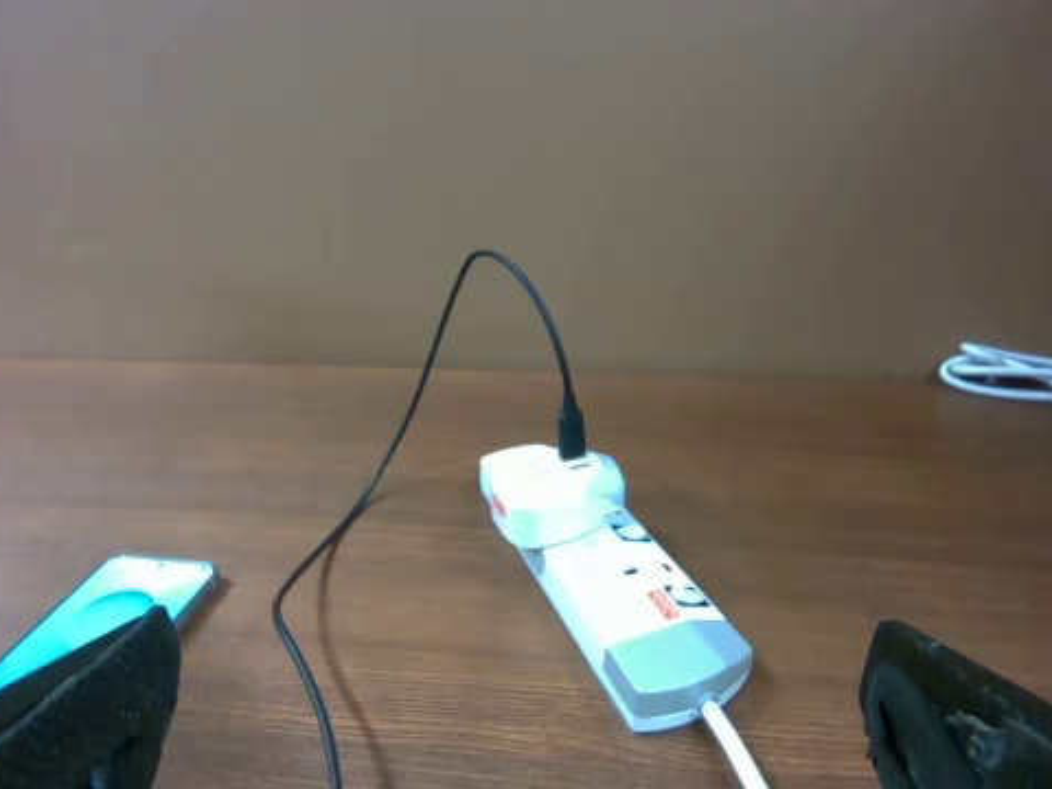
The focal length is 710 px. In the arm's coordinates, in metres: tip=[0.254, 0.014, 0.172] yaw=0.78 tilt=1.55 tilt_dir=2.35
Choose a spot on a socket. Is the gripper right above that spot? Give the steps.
Socket: at (621, 590)
Going straight down, the gripper lands: below the image
Gap right in the image ≈ 0.046 m
Gap up in the image ≈ 0.200 m
Image right, in the arm's axes = (cos(yaw), sin(yaw)) = (cos(0.78), sin(0.78)) = (0.711, 0.703)
Image up, in the arm's axes = (-sin(yaw), cos(yaw)) = (-0.703, 0.711)
Move = gap right · image right + gap up · image up = 0.046 · (0.711, 0.703) + 0.200 · (-0.703, 0.711) = (-0.108, 0.175) m
Target = tip + move = (0.254, 0.014) + (-0.108, 0.175) = (0.146, 0.189) m
Distance to move = √((-0.108)² + 0.175²) = 0.206 m
Lined up (within 0.02 m)? 0.206 ≥ 0.02, so no
